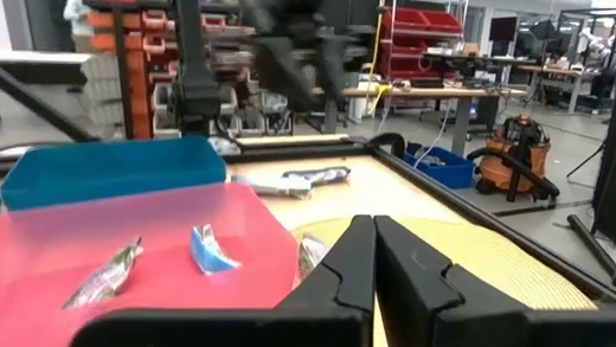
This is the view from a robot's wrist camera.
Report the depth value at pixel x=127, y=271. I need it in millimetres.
403 mm
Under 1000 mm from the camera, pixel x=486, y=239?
Yes
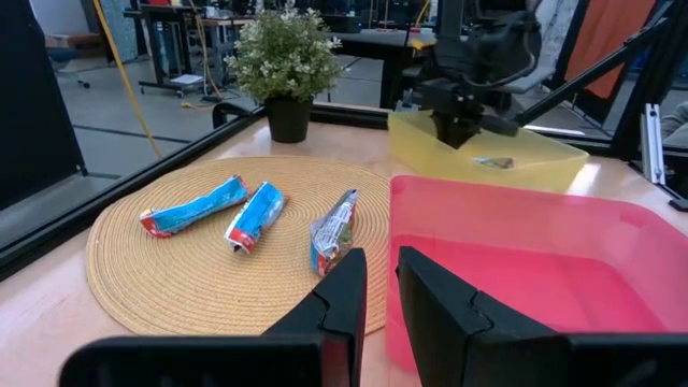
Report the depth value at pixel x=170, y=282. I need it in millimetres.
296 mm
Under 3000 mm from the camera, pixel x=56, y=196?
Yes
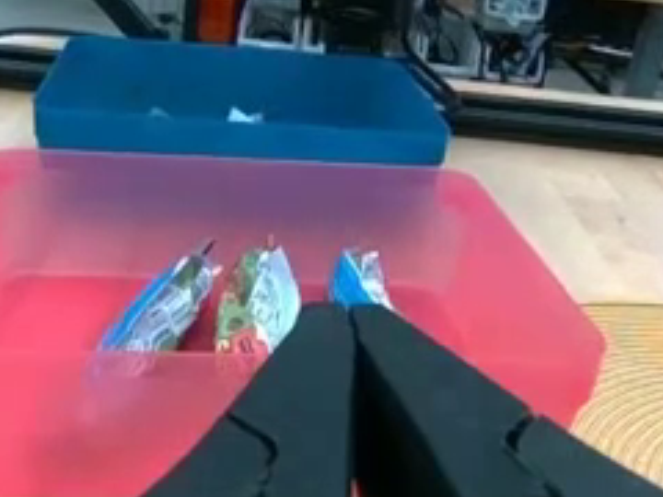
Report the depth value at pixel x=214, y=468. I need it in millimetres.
66 mm
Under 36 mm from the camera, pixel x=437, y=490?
No
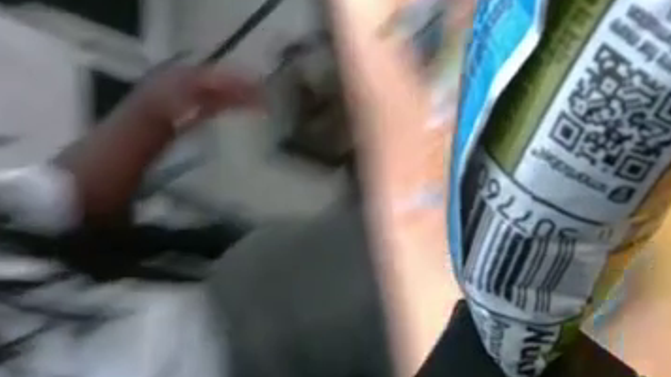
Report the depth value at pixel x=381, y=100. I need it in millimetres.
359 mm
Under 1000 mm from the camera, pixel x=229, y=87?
Yes
